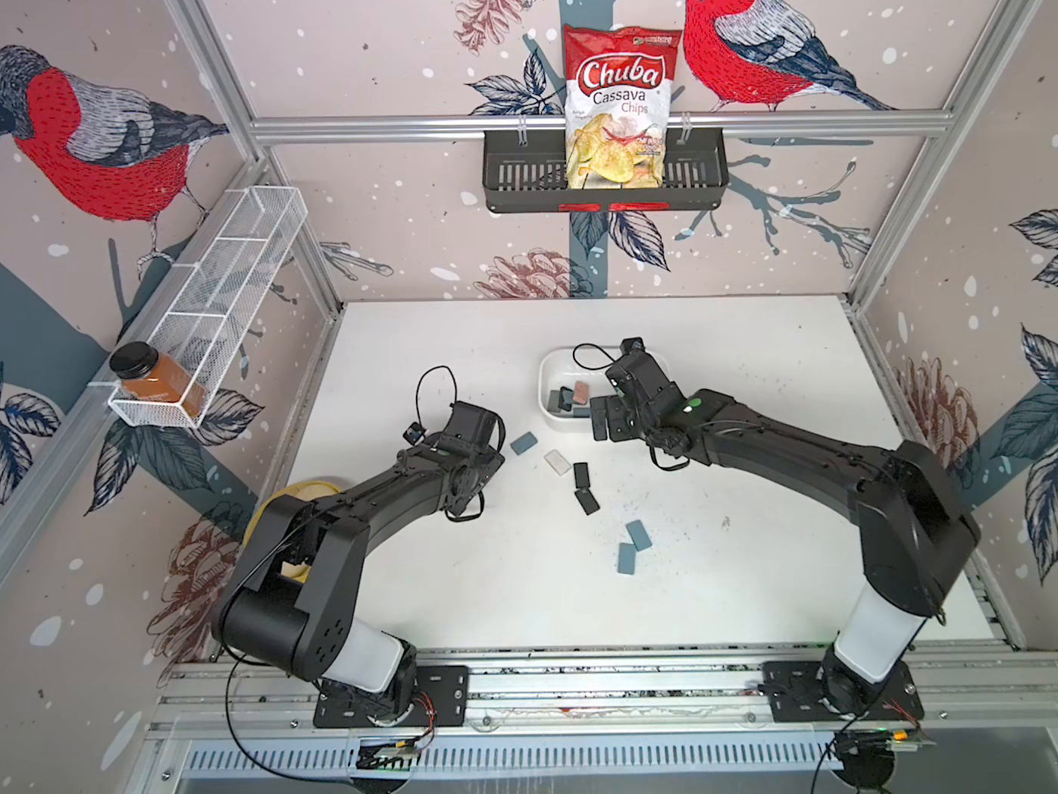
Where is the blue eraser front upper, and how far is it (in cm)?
(639, 535), 89.3 cm
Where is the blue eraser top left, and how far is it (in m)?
(526, 440), 0.998 m
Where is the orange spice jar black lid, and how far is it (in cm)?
(145, 371), 60.2 cm
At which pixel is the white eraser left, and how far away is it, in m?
(555, 460), 0.976 m
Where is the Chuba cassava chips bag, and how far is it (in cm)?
(618, 81), 86.5 cm
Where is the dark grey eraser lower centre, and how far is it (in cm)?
(586, 501), 92.5 cm
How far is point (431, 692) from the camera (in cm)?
74.3
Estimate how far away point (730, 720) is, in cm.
73.2
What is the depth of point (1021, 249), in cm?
81.8
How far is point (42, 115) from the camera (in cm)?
60.6
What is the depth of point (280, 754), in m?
0.71
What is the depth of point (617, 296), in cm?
127.8
